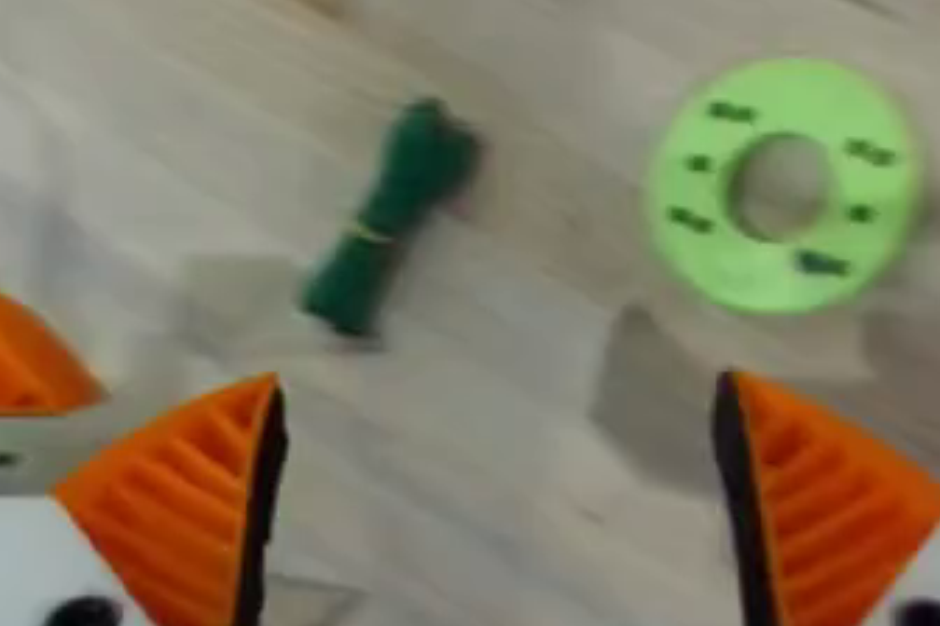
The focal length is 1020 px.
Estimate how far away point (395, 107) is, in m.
0.418
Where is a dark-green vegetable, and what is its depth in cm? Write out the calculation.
Position in the image: (387, 213)
Opposite edges: (325, 319), (452, 118)
Apparent size = √((452 - 325)² + (319 - 118)²) = 238 px
Actual size ≈ 9.4 cm
Distance = focal length × actual size / apparent size = 1020 × 9.4 / 238 = 40.3 cm
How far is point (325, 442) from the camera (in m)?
0.443
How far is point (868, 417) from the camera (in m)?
0.364
